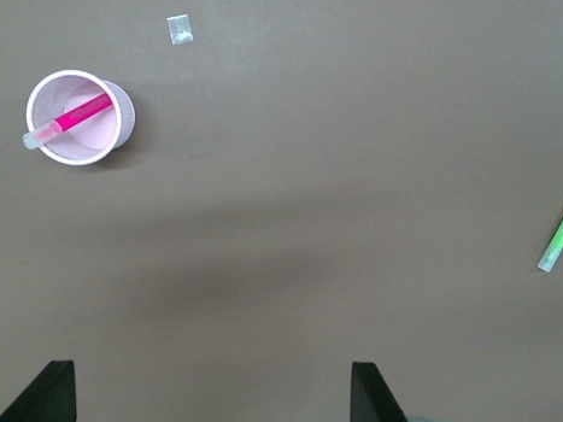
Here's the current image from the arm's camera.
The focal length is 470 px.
- the small scrap at (177, 28)–the pink cup at (119, 128) distance: 14cm.
- the spot at (494, 322)–the spot at (458, 21) distance: 39cm.
- the spot at (203, 113)–the spot at (109, 223) distance: 17cm.
- the spot at (522, 239)–the spot at (5, 262) distance: 65cm.
- range to the spot at (5, 262): 54cm.
- the small scrap at (177, 28) distance from lens: 51cm.
